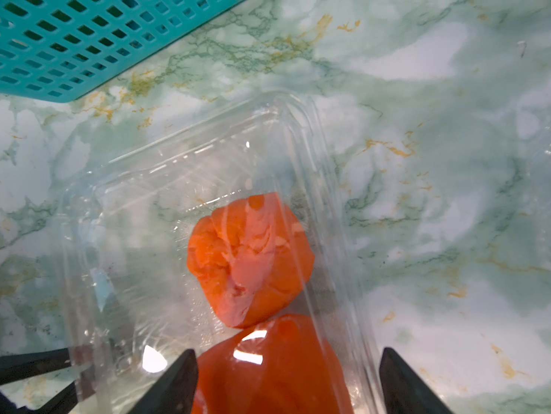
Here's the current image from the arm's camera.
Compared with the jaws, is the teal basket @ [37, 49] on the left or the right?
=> Left.
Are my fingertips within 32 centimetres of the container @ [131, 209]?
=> Yep.
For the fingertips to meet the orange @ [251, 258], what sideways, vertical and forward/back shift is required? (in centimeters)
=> Left by 1.5 centimetres, then up by 1.6 centimetres, then forward by 4.1 centimetres.
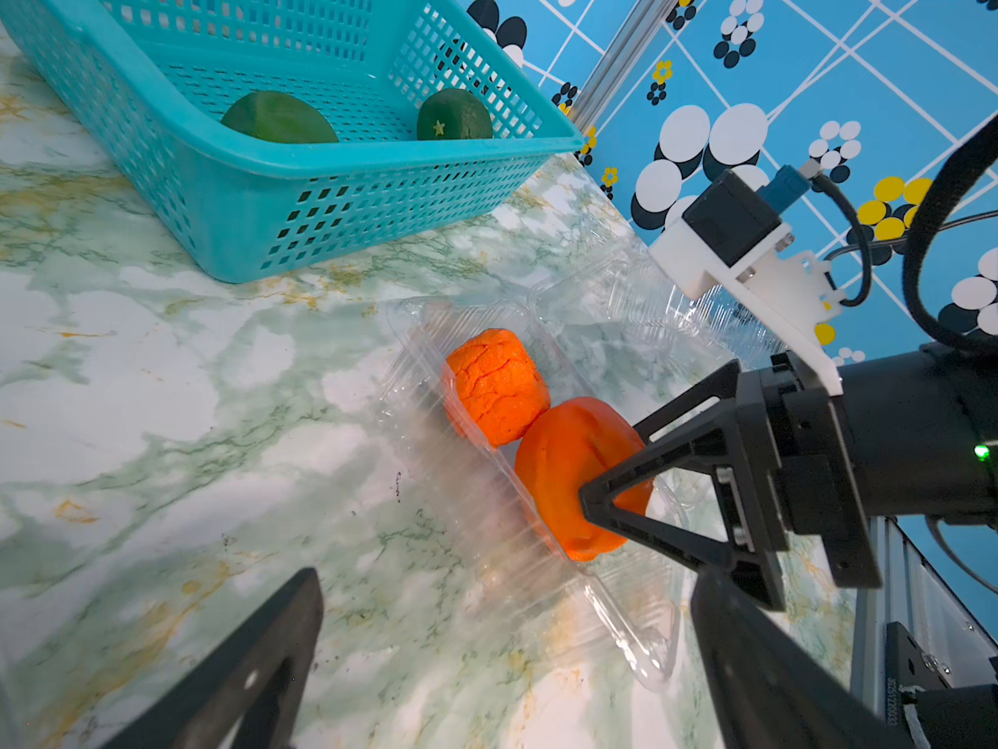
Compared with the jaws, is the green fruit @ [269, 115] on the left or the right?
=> Left.
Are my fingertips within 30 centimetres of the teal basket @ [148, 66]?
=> Yep.
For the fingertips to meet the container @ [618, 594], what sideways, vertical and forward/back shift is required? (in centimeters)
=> Right by 7.3 centimetres, then down by 15.1 centimetres, then forward by 10.4 centimetres.
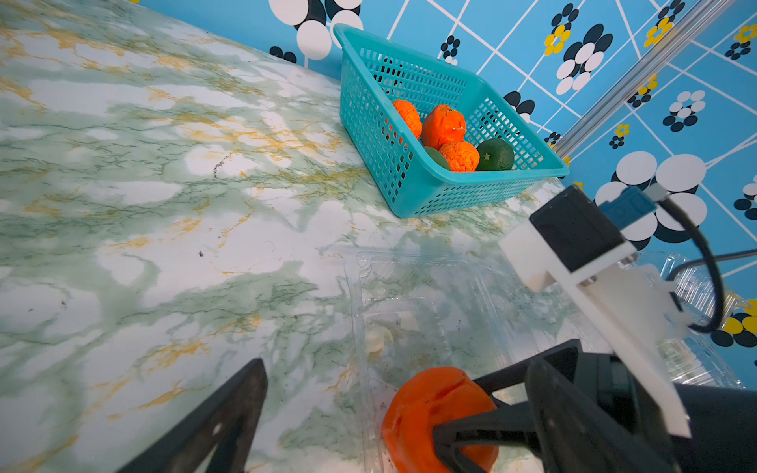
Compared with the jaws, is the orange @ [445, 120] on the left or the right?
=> Right.
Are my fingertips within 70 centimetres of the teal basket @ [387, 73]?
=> Yep.
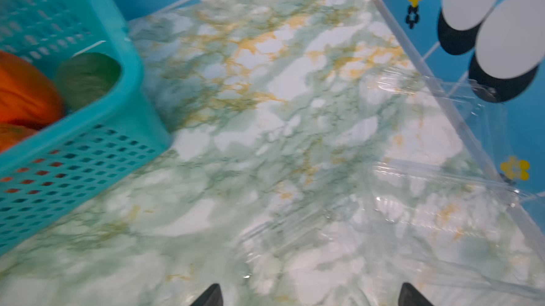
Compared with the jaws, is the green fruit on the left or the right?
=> Left.
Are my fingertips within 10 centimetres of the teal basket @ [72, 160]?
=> Nope.
